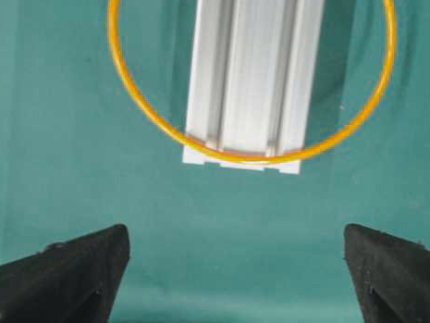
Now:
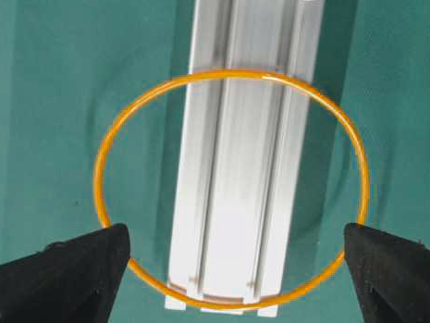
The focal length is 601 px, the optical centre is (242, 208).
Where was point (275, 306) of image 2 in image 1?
[297, 161]
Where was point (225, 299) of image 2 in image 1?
[246, 152]
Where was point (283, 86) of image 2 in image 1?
out of view
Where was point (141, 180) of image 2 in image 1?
[157, 33]
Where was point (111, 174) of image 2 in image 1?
[126, 25]
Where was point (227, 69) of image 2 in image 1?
out of view
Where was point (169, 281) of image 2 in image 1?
[187, 134]
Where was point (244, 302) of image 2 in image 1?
[266, 155]
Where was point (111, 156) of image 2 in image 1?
[126, 6]
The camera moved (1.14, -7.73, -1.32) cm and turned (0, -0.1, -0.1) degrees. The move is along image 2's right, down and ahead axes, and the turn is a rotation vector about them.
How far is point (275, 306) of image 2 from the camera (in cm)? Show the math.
Match in image 1: (297, 161)
Lens distortion: small
With the camera's turn undone = (297, 161) rotated by (0, 0.1, 0.1) degrees = (298, 161)
Parallax in y = 161 − 306 = -145 px
Pixels from centre = 161 − 208 = -47 px
Depth = (focal length × move down − pixels from centre × move ahead) / parallax = (601 × (-7.73) − (-47) × (-1.32)) / (-145) = (-4645.73 − 62.04) / (-145) = -4707.77 / (-145) = 32.5 cm
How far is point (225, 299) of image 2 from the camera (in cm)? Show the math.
Match in image 1: (246, 152)
Lens distortion: small
With the camera's turn undone = (246, 152) rotated by (0, 0.1, 0.1) degrees = (247, 152)
Parallax in y = 152 − 299 = -147 px
Pixels from centre = 152 − 208 = -56 px
Depth = (focal length × move down − pixels from centre × move ahead) / parallax = (601 × (-7.73) − (-56) × (-1.32)) / (-147) = (-4645.73 − 73.92) / (-147) = -4719.65 / (-147) = 32.1 cm
